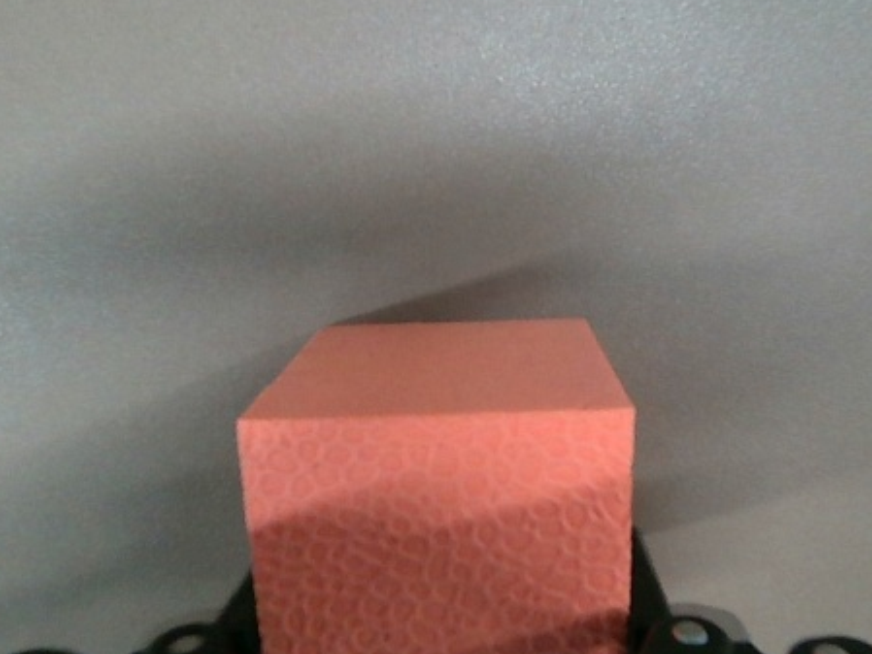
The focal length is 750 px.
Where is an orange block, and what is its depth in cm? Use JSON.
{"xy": [436, 468], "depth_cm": 11.3}
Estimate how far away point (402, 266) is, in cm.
16.8
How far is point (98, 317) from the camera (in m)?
0.167
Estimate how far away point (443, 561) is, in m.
0.116
